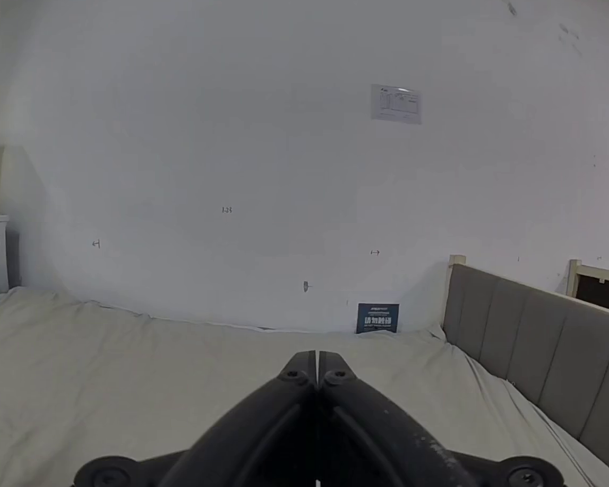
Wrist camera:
Input: Let me know whether the spot at pixel 357,98 is farther from the camera than 800 millimeters.
Output: yep
Input: Let me know whether the spot at pixel 508,7 is farther from the camera than 680 millimeters.
Output: yep
Input: Let me know whether the spot at pixel 555,156 is farther from the camera than 2000 millimeters.
Output: nope
Input: Let me know whether the spot at pixel 444,184 is farther from the camera than 530 millimeters.
Output: yep
Input: Let me know whether the spot at pixel 568,155 is farther from the camera than 600 millimeters.
Output: yep
